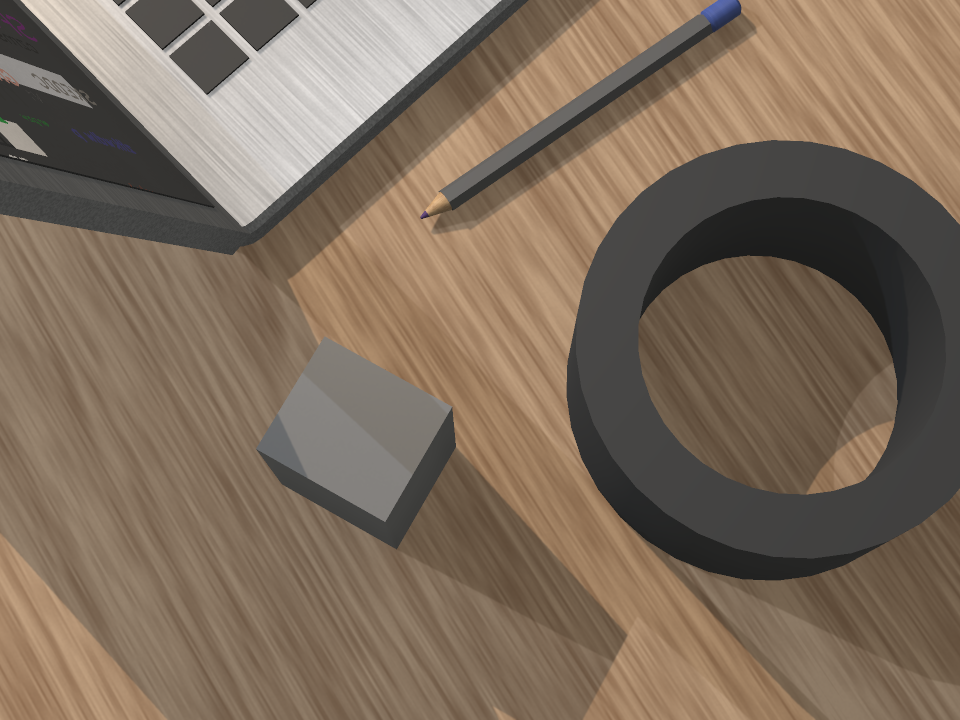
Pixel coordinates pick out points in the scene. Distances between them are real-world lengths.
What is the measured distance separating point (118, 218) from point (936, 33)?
0.807 feet

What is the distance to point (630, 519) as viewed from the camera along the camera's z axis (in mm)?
424

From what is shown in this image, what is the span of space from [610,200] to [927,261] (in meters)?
0.095

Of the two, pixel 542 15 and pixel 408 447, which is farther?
pixel 542 15

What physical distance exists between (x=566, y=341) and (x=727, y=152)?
0.072 m

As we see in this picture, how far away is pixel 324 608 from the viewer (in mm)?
426

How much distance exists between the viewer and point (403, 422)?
15.24 inches

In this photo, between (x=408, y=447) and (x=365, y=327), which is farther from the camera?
(x=365, y=327)

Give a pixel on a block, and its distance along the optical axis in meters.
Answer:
(360, 442), 0.386 meters

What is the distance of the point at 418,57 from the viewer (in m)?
0.452

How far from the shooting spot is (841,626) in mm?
425

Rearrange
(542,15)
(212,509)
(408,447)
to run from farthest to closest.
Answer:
(542,15), (212,509), (408,447)

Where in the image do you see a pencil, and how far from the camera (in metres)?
[583,106], 0.454 metres

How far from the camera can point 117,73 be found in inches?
17.75

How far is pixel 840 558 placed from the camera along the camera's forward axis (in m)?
0.391

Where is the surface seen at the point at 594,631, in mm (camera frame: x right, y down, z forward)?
(30, 72, 425)

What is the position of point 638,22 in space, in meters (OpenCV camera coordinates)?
(0.046, -0.099, 0.468)

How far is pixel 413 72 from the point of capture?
0.450 meters

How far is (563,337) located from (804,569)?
9.2 cm
